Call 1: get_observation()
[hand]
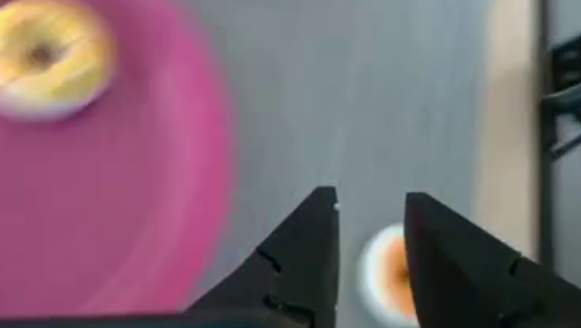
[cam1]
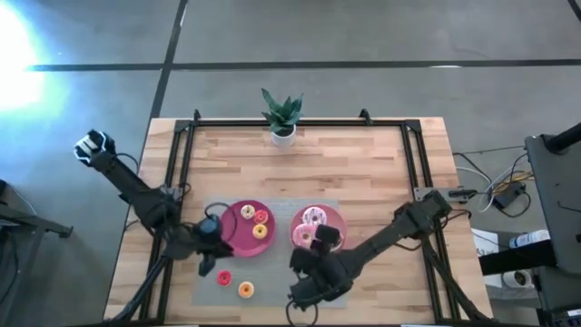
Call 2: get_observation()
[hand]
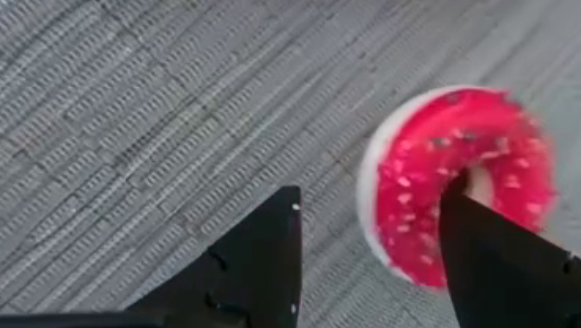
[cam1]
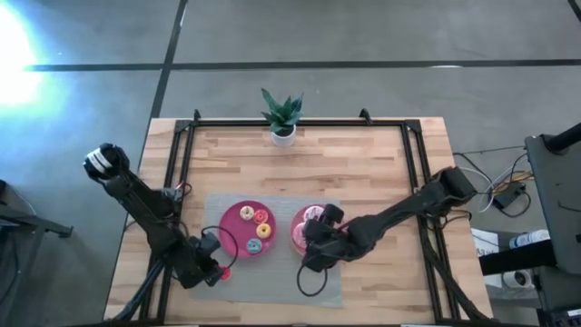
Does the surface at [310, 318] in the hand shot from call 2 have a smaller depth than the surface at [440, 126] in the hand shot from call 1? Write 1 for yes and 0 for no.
1
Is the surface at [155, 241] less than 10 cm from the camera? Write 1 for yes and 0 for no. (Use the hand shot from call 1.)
0
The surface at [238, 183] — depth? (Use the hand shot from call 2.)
14.5 cm
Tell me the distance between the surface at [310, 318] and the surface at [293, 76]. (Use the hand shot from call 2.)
7.8 cm
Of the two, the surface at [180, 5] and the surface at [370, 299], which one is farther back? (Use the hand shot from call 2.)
the surface at [370, 299]
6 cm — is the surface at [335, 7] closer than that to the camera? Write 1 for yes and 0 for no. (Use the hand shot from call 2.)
0
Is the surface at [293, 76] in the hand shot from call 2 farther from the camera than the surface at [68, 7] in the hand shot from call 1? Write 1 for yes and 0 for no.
0
